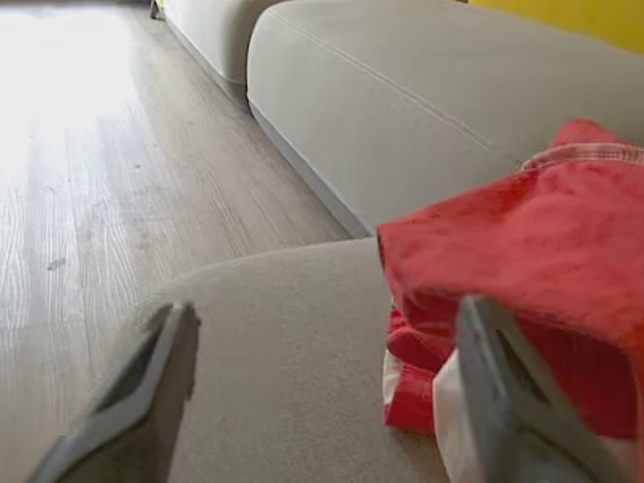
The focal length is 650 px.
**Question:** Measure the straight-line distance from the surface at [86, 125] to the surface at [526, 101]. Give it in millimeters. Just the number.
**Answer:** 1245

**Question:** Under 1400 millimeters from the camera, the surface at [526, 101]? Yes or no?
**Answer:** yes

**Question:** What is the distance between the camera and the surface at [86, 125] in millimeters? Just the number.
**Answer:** 1690

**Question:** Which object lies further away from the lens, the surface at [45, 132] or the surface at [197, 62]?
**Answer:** surface at [197, 62]

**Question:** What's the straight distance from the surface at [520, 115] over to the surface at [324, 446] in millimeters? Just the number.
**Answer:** 579

